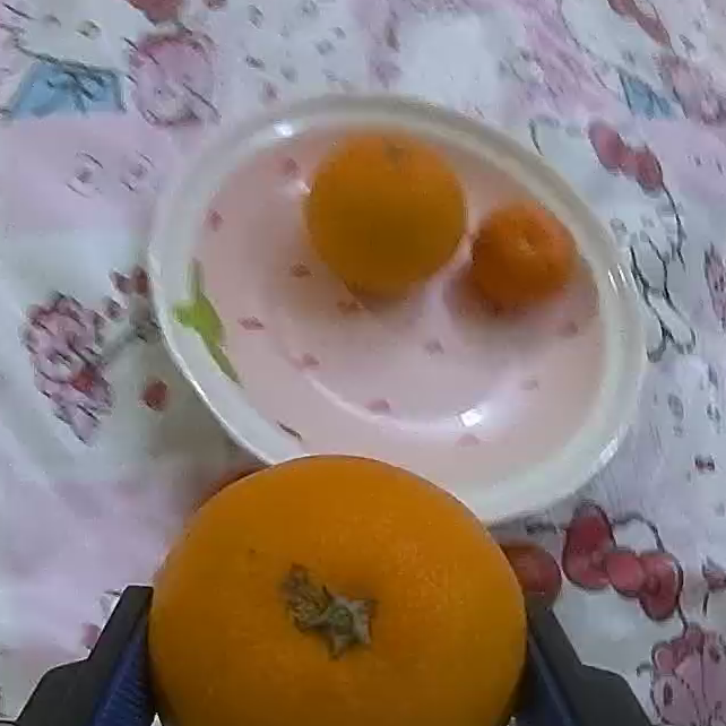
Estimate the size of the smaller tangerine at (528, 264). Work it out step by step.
True span ≈ 4.2 cm
Edge pixels: (483, 219), (557, 293)
Apparent span = √((557 − 483)² + (293 − 219)²) = 105 px
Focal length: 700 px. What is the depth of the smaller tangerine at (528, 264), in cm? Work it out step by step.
Depth = focal length × true span / apparent span = 700 × 4.2 / 105 = 28.0 cm
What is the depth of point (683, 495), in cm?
26.4
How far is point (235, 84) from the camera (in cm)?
29.2
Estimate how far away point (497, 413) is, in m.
0.269
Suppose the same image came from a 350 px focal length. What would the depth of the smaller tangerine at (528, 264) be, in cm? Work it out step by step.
Depth = focal length × true span / apparent span = 350 × 4.2 / 105 = 14.0 cm
